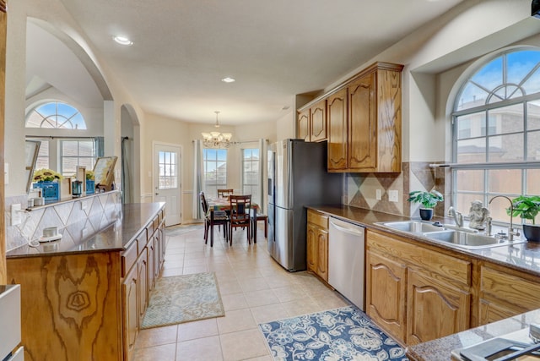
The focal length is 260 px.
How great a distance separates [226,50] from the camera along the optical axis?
2.87 m

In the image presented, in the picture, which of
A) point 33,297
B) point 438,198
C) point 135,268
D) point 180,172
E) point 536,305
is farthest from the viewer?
point 180,172

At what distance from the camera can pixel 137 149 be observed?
5.24 m

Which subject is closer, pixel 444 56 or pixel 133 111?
pixel 444 56

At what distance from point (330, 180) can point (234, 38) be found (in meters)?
2.15

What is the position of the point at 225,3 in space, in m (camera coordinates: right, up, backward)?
(-0.35, 1.41, -2.07)

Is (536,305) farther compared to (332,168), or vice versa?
(332,168)

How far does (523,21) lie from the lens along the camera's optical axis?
5.51 feet

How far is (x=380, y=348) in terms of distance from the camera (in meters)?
1.96

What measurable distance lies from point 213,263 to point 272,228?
1.00 meters

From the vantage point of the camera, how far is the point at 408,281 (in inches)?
72.7

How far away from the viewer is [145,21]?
2334 mm

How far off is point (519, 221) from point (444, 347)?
1.98m

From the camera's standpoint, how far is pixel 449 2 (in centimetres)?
204

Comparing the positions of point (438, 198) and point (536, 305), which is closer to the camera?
point (536, 305)

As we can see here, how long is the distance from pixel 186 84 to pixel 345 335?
382cm

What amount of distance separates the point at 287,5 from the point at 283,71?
1.35 metres

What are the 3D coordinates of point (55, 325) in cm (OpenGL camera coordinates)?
(-123, -83, -148)

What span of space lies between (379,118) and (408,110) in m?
0.29

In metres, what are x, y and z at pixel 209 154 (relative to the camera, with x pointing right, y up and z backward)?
(-1.66, 0.72, -7.11)

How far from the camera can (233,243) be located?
4.96 m

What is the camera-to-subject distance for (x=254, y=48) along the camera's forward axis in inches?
111

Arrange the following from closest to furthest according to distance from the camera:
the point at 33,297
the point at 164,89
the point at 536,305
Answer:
the point at 536,305, the point at 33,297, the point at 164,89
